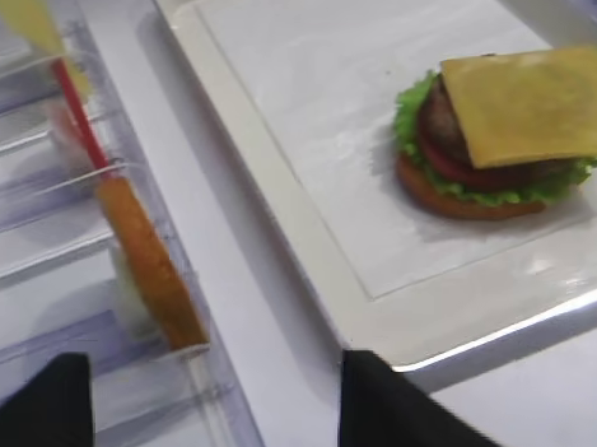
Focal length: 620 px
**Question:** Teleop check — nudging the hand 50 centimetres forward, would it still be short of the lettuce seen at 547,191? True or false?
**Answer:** False.

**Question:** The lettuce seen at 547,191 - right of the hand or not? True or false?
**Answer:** True.

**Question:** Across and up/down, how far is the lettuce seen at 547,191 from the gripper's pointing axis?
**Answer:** 18.5 centimetres right and 2.5 centimetres down.

